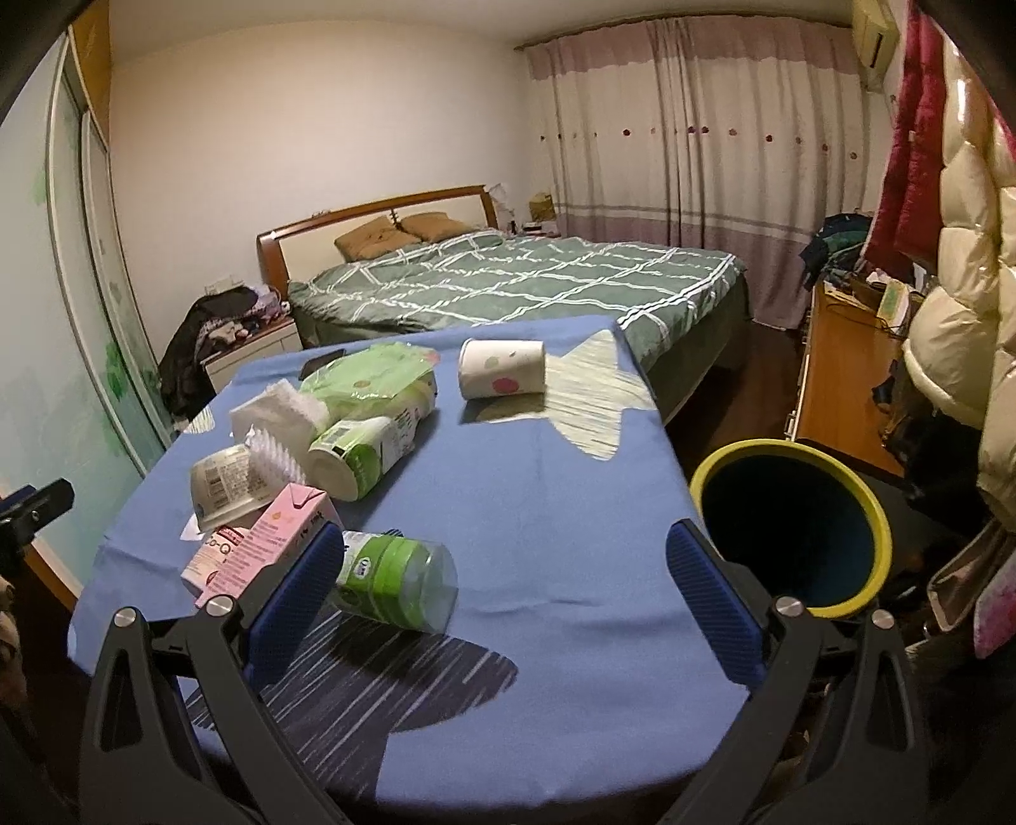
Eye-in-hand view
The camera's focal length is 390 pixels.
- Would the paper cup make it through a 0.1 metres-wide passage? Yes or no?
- yes
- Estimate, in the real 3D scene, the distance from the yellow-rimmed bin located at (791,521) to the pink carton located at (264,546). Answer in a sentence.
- Between the yellow-rimmed bin and the pink carton, the distance is 0.532 metres.
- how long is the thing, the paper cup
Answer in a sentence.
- Taking its longest dimension, the paper cup measures about 0.087 metres.
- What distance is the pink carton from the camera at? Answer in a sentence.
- The z-distance from the camera to the pink carton is 0.205 metres.
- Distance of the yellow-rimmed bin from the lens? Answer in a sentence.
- The distance from the camera to the yellow-rimmed bin comes out to 0.369 metres.
